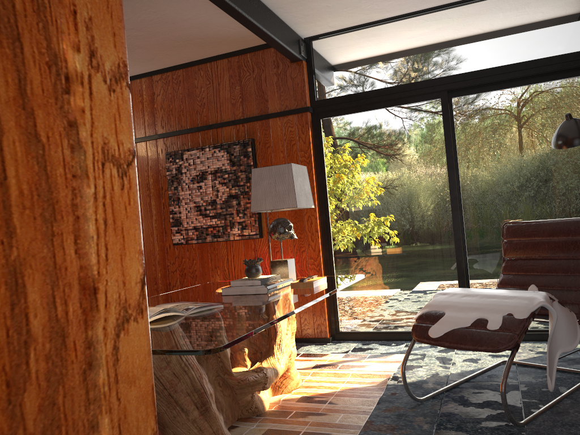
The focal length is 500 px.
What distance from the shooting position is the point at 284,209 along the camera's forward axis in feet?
11.1

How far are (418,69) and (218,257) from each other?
7.66 ft

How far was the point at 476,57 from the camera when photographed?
378 centimetres

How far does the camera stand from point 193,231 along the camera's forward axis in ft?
15.0

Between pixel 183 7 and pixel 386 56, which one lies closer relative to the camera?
pixel 183 7

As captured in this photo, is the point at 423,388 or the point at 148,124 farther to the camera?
the point at 148,124

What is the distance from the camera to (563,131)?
2.99 meters

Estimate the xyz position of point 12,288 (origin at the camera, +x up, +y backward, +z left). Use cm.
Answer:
(-4, -31, 17)

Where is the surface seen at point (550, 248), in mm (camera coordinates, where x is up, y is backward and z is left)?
(-190, -3089, -1600)

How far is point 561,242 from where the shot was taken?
3.04 meters

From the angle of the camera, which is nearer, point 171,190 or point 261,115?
point 261,115

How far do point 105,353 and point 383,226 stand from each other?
3.79 meters

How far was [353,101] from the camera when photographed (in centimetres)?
412

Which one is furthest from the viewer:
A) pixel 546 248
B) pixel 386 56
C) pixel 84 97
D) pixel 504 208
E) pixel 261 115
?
pixel 261 115

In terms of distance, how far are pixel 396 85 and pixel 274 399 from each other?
255 centimetres

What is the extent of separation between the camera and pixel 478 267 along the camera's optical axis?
3837mm

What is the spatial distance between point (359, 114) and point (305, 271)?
4.52 ft

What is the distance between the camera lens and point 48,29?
0.36m

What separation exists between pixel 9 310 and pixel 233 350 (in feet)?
8.69

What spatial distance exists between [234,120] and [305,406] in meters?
2.62

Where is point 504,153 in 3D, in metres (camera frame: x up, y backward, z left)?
(0.48, -3.76, -1.61)

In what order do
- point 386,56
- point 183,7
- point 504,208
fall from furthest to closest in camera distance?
point 386,56
point 504,208
point 183,7

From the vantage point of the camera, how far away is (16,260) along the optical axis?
319mm
